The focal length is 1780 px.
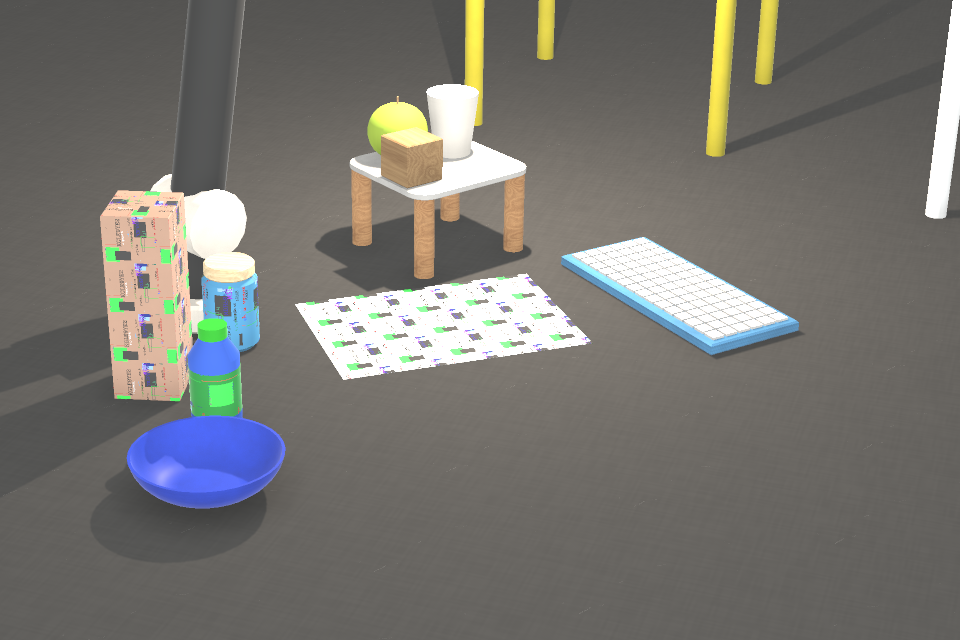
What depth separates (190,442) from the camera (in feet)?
5.815

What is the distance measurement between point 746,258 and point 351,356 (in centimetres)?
57.1

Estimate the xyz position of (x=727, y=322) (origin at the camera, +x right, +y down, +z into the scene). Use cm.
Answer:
(28.6, 0.3, 205.6)

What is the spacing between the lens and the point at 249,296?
197.8 cm

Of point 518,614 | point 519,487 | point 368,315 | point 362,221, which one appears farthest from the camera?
point 362,221

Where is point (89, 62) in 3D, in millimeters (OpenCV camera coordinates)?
(-660, -435, 3004)

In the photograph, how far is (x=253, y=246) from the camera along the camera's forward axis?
2285 mm

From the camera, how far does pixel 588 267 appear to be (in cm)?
220.4

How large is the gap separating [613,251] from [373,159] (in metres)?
0.326

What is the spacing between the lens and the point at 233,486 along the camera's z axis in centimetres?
172.6

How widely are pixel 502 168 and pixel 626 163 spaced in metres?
0.401

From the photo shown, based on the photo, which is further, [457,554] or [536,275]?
[536,275]

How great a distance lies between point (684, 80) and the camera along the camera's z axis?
9.720 feet

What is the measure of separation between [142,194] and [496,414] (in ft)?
1.437

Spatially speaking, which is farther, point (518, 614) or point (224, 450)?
point (224, 450)

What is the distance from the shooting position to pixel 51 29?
3.183 metres

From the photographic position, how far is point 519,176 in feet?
7.327
